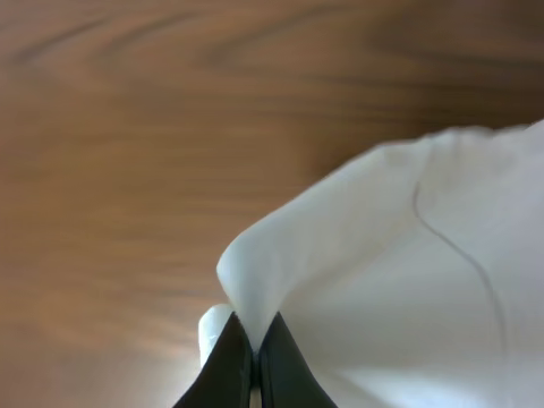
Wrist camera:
[request] Measure the surface at (324,96) to the surface at (398,78), straight line. Report lengths in m.
[reply] ~0.055 m.
[request] How far is the surface at (297,122) to the surface at (529,79) (m)?
[reply] ~0.161 m.
[request] what is distance between the surface at (254,126) and the surface at (25,147)
Report lengths in m.
[reply] ~0.219 m.
[request] Tell me how far into the scene the surface at (297,122) sits, measured from the camera. Report lengths in m.
[reply] ~0.285 m.
[request] Tell me the distance from the viewpoint to the surface at (25,147). Report lengths in m.
[reply] ~0.328 m.
[request] Give me the range from the camera to the surface at (529,79). Report lengths in m.
[reply] ~0.259 m.
[request] How far does the surface at (398,78) lie from the point of view of this shot (m)?
[reply] ~0.274 m.
[request] Along the viewing direction, how far away is the surface at (254,126) (m)?
[reply] ~0.290 m.
